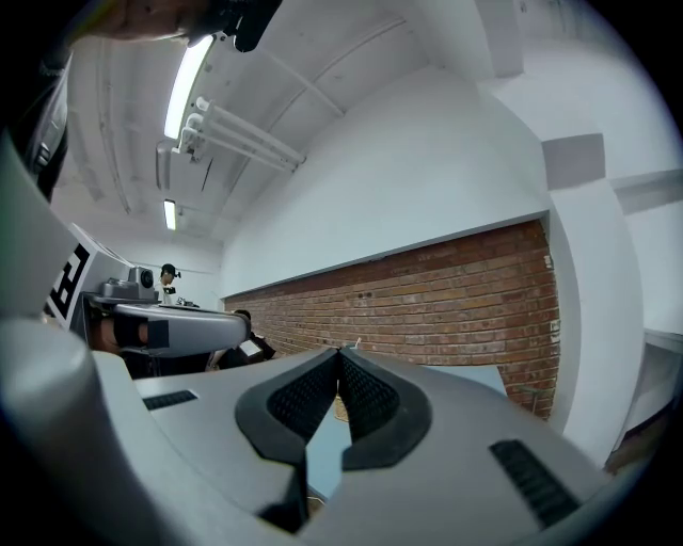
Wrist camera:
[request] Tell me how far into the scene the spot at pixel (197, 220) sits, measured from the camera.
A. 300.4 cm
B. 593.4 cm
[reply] A
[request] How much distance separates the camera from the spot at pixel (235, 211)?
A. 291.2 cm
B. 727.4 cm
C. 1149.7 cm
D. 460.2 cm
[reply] A
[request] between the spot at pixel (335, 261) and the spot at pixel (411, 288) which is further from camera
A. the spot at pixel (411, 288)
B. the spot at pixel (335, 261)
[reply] B
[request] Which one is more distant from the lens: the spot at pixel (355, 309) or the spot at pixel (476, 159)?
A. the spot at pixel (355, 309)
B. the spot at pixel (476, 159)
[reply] A
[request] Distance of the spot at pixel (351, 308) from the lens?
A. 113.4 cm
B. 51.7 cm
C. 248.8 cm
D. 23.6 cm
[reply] A
